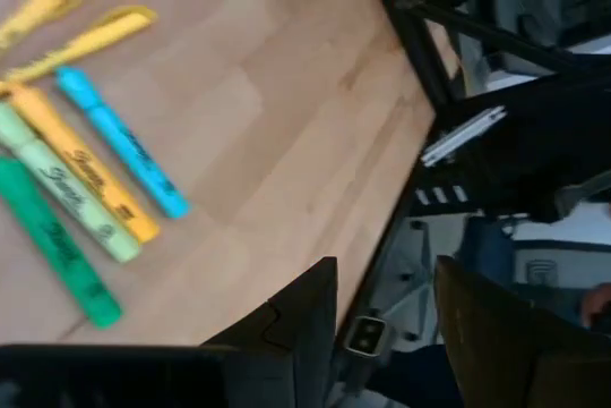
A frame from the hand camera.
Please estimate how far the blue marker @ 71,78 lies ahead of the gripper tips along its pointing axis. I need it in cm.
15.4 centimeters
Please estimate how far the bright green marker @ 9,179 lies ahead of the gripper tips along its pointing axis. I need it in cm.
10.5 centimeters
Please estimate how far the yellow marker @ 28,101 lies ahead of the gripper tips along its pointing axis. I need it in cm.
13.1 centimeters
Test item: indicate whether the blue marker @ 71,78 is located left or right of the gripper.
left
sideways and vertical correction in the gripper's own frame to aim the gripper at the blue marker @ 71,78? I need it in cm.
left: 18.6 centimeters / up: 5.4 centimeters
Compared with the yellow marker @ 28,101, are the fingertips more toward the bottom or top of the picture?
bottom
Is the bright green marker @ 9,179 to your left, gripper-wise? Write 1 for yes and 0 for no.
1
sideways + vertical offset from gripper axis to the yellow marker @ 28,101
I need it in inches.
left: 7.8 inches / up: 1.6 inches
